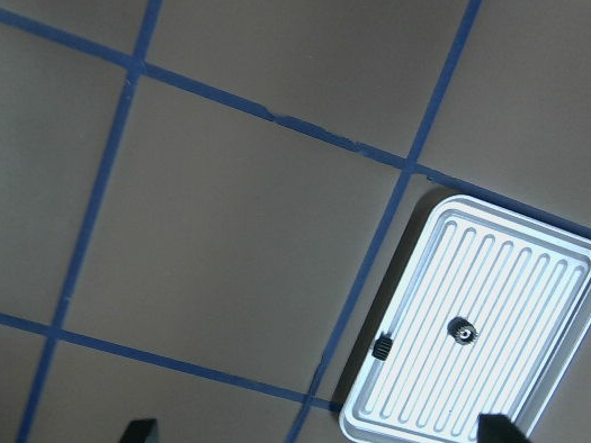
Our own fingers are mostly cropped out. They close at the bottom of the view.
How should I move, left or right, to get my gripper in line with the ridged silver tray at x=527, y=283?
Right
For this image, determine the depth of the ridged silver tray. Give it in mm.
494 millimeters
